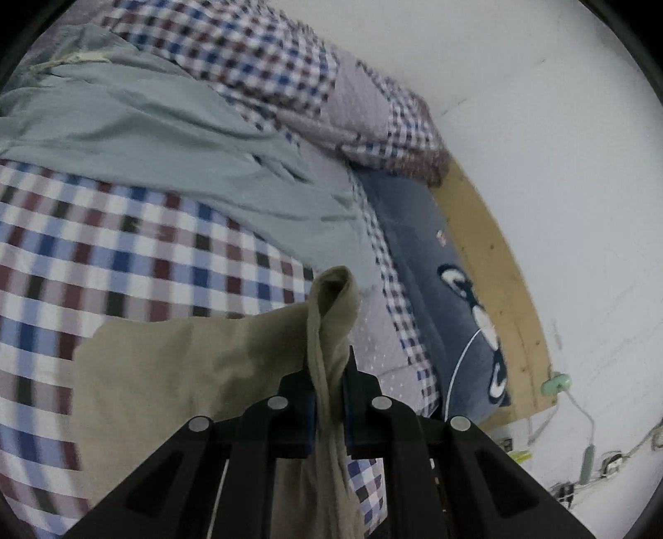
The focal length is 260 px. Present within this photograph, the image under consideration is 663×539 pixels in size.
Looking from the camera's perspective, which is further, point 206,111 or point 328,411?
point 206,111

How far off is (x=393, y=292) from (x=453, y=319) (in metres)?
0.19

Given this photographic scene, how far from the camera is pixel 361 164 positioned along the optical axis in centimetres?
83.3

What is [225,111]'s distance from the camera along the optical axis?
1.280ft

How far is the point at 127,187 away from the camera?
0.22 meters

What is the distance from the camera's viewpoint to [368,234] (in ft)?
2.41

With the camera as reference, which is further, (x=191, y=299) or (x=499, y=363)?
(x=499, y=363)

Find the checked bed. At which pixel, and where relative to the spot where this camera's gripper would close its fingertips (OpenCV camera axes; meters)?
[137,257], offset (-0.202, -0.066, 0.086)

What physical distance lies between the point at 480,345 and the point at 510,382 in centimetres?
35.0

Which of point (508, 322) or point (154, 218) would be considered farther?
point (508, 322)

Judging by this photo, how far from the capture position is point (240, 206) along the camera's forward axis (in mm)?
357

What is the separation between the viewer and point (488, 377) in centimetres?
54.6

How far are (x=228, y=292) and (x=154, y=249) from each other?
0.11 m

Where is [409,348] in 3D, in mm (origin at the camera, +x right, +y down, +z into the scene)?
(213, 157, 621)

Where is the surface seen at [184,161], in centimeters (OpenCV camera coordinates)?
(-20.4, -18.0, 29.2)

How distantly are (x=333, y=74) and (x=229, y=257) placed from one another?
576 millimetres

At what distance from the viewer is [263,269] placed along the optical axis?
35.9cm

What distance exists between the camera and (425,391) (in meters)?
0.56
